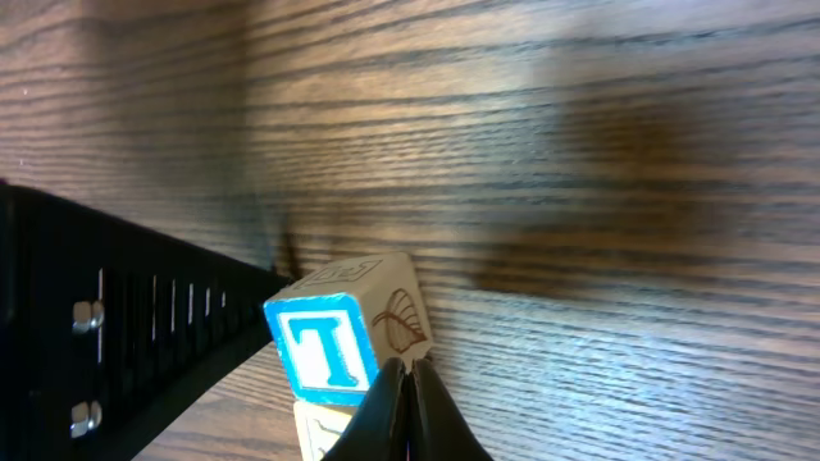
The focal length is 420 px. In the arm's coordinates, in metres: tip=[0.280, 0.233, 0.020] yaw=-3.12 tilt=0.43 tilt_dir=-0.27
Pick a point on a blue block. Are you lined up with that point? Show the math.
Blue block: pixel (317, 324)
Going straight down, the gripper lands at: (448, 318)
Error right in the image ≈ -0.025 m
Error up in the image ≈ 0.010 m
Image right, in the arm's axes = (cos(yaw), sin(yaw)) = (cos(-3.12), sin(-3.12)) = (-1.000, -0.022)
Image up, in the arm's axes = (-sin(yaw), cos(yaw)) = (0.022, -1.000)
Move = error right × image right + error up × image up = -0.025 × (-1.000, -0.022) + 0.010 × (0.022, -1.000) = (0.025, -0.009) m
Target = tip + move = (0.280, 0.233) + (0.025, -0.009) = (0.305, 0.224) m
Distance to move = √(0.025² + (-0.009)²) = 0.027 m
Lined up (within 0.02 m)? 0.027 ≥ 0.02, so no
